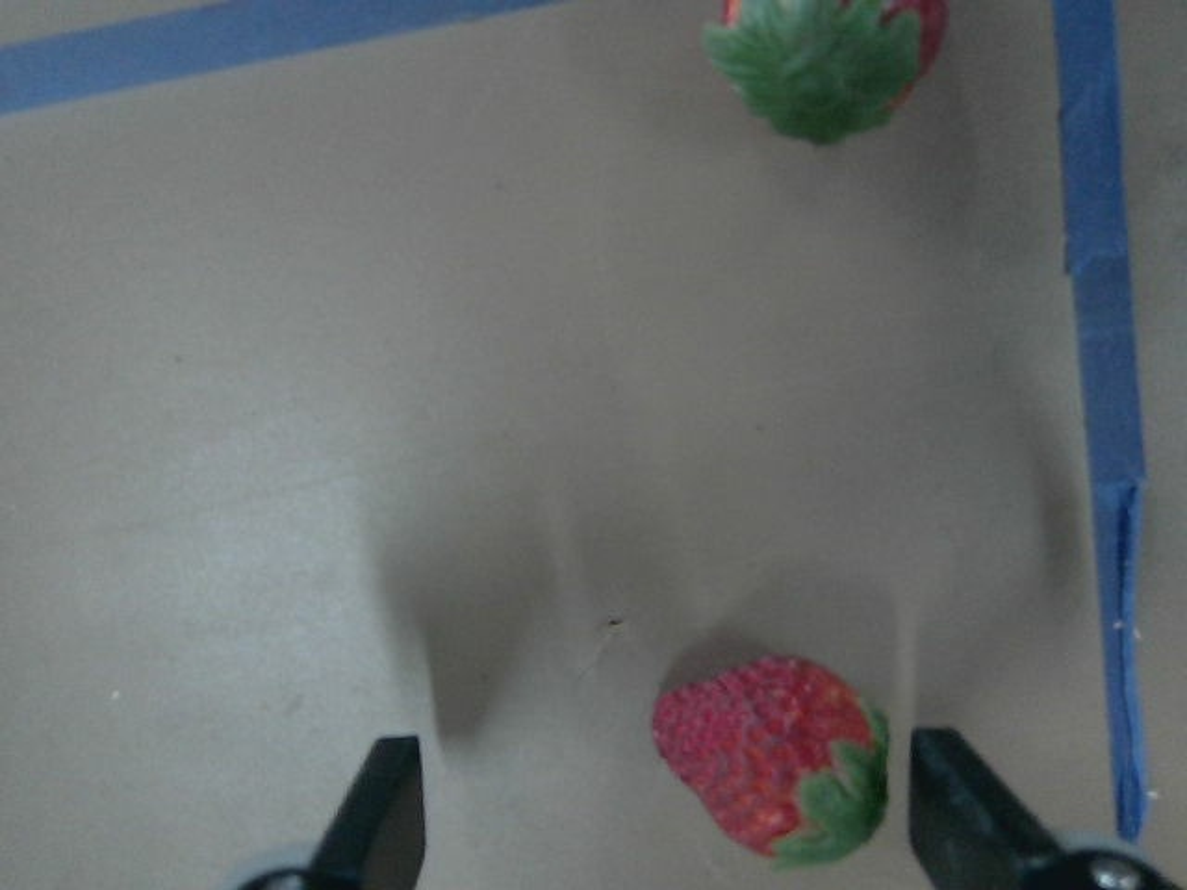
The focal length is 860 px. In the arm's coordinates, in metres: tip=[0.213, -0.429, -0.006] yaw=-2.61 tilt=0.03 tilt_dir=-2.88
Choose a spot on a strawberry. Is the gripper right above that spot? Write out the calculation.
Strawberry: pixel (776, 746)
Going straight down, the gripper lands at: (661, 758)
Gap right in the image ≈ 0.016 m
Gap up in the image ≈ 0.014 m
Image right, in the arm's axes = (cos(yaw), sin(yaw)) = (cos(-2.61), sin(-2.61)) = (-0.862, -0.507)
Image up, in the arm's axes = (-sin(yaw), cos(yaw)) = (0.507, -0.862)
Move = gap right * image right + gap up * image up = 0.016 * (-0.862, -0.507) + 0.014 * (0.507, -0.862) = (-0.007, -0.020) m
Goal = tip + move = (0.213, -0.429) + (-0.007, -0.020) = (0.206, -0.449) m
Distance to move = sqrt((-0.007)^2 + (-0.020)^2) = 0.021 m
Lined up (within 0.02 m)? 0.021 >= 0.02, so no
